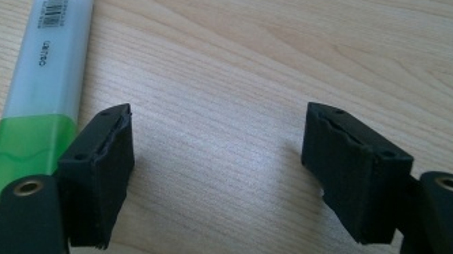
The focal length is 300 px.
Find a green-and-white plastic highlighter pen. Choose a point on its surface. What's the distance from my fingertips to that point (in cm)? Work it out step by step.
Where the fingertips would meet: at (216, 118), depth ≈ 11.2 cm
Green-and-white plastic highlighter pen: at (37, 125), depth ≈ 10.0 cm
Forward = object depth - fingertip depth = 10.0 - 11.2 = -1.2 cm
Right of the fingertips ≈ -6.1 cm
Down from the fingertips ≈ 0.2 cm
Distance = sqrt(forward^2 + right^2 + down^2) = sqrt((-1.2)^2 + (-6.1)^2 + 0.2^2) = 6.2 cm
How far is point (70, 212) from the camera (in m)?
0.06
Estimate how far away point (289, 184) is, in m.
0.10
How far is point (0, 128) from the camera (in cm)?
10.0
